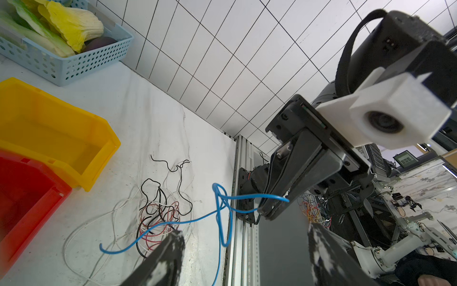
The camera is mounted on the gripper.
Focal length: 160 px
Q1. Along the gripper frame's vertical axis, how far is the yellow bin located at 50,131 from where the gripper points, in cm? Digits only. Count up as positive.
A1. -3.8

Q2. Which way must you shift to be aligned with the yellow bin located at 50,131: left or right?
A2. left

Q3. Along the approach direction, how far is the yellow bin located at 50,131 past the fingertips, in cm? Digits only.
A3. 23.8

